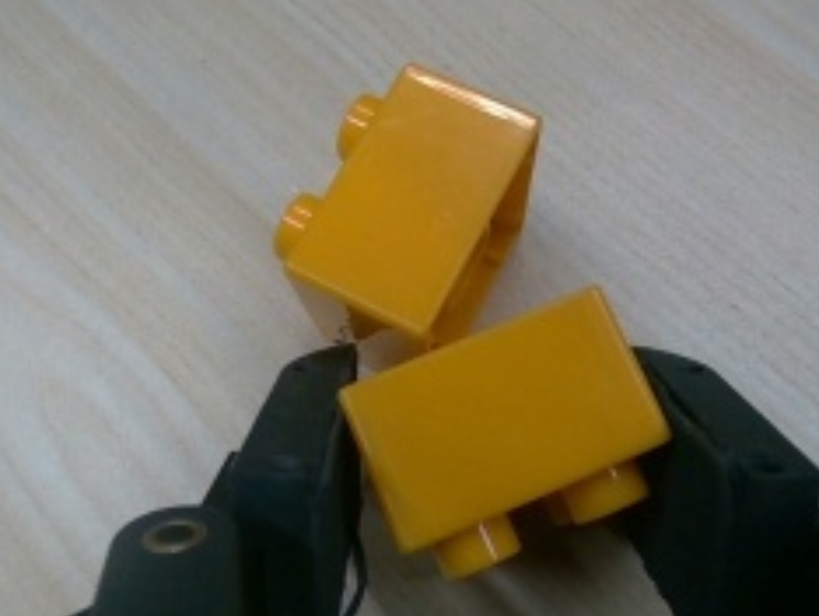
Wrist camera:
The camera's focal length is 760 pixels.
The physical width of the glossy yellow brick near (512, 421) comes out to 1.7 cm.
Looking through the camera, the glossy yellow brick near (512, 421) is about 7.7 cm away.
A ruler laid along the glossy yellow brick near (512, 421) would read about 2.9 cm.
